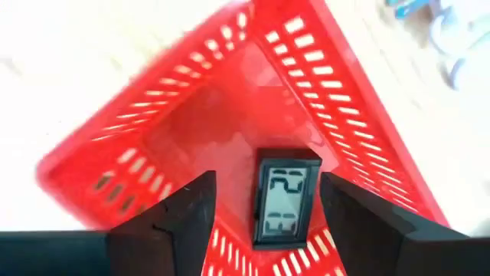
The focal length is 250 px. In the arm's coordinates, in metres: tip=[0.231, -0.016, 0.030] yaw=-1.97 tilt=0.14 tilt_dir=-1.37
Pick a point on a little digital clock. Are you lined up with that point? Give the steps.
Little digital clock: at (285, 201)
Spot straight below the gripper: (257, 155)
Offset right in the image ~ 0.016 m
Offset up in the image ~ -0.027 m
Image right, in the arm's axes = (cos(yaw), sin(yaw)) = (cos(-1.97), sin(-1.97)) = (-0.389, -0.921)
Image up, in the arm's axes = (-sin(yaw), cos(yaw)) = (0.921, -0.389)
Move = offset right * image right + offset up * image up = 0.016 * (-0.389, -0.921) + (-0.027) * (0.921, -0.389) = (-0.031, -0.004) m
Target = tip + move = (0.231, -0.016) + (-0.031, -0.004) = (0.200, -0.020) m
Length of the move = sqrt((-0.031)**2 + (-0.004)**2) = 0.031 m
Lined up (within 0.02 m)? 0.031 >= 0.02, so no
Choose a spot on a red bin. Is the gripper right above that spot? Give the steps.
Red bin: at (229, 138)
Spot straight below the gripper: (257, 155)
Offset right in the image ~ -0.016 m
Offset up in the image ~ 0.008 m
Image right, in the arm's axes = (cos(yaw), sin(yaw)) = (cos(-1.97), sin(-1.97)) = (-0.389, -0.921)
Image up, in the arm's axes = (-sin(yaw), cos(yaw)) = (0.921, -0.389)
Move = offset right * image right + offset up * image up = -0.016 * (-0.389, -0.921) + 0.008 * (0.921, -0.389) = (0.014, 0.012) m
Target = tip + move = (0.231, -0.016) + (0.014, 0.012) = (0.245, -0.004) m
Length of the move = sqrt(0.014**2 + 0.012**2) = 0.018 m
Lined up (within 0.02 m)? 0.018 < 0.02, so yes
